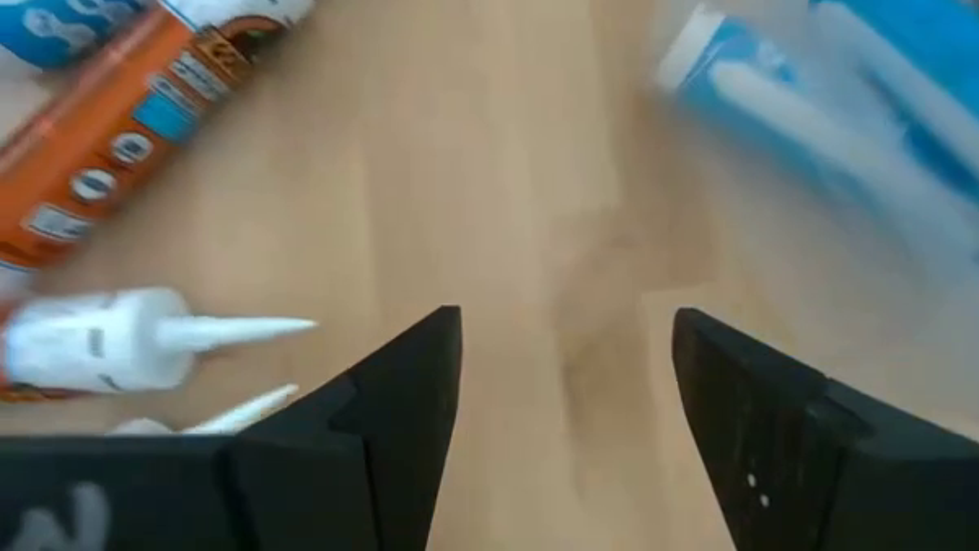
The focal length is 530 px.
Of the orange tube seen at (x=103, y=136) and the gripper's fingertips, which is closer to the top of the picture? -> The orange tube seen at (x=103, y=136) is closer to the top edge than the gripper's fingertips.
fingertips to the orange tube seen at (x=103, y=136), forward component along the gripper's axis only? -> 16.6 cm from the fingertips.
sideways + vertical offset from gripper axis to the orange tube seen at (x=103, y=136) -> The gripper should go 21.6 cm to the left and 2.2 cm up.
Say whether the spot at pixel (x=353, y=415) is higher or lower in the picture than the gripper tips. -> In the picture, the spot at pixel (x=353, y=415) appears lower than the gripper tips.
